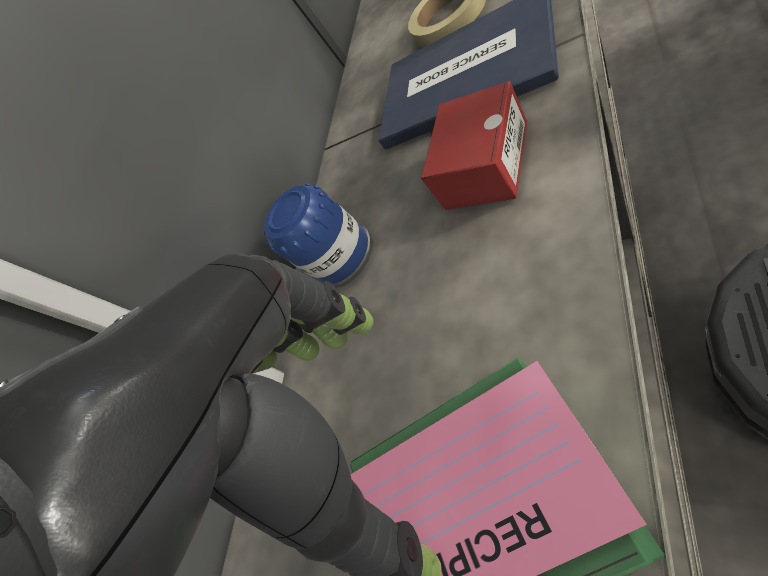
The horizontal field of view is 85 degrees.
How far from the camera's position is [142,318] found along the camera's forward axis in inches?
3.78

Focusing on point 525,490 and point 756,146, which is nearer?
point 525,490

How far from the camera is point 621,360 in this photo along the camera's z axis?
0.27 m

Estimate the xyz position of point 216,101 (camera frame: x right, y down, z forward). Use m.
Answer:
(-0.179, -0.199, 0.449)

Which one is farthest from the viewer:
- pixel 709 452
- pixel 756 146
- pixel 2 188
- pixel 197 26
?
pixel 756 146

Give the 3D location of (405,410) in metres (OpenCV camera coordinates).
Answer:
(0.017, 0.098, 0.336)

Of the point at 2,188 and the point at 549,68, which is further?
the point at 549,68

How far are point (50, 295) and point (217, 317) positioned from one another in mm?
250

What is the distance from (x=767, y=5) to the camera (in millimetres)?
1500

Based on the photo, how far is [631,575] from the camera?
8.64 inches

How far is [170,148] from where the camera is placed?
1.298ft

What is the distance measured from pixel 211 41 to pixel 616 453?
53.1 centimetres

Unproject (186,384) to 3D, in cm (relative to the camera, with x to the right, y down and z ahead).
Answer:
(-3.8, 1.9, 8.2)

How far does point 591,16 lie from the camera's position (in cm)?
93.4

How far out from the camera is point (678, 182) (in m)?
1.40

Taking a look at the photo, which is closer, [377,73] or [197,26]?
[197,26]

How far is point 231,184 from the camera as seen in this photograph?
44.8cm

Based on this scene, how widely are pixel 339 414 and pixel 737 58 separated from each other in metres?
1.93

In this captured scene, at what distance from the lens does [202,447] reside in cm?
7.8

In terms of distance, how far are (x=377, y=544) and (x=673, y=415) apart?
1234 millimetres

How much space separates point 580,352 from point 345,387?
199mm

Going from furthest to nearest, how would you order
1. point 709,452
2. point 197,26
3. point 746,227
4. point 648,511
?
point 746,227, point 709,452, point 197,26, point 648,511

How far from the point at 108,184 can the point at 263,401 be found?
33.7cm
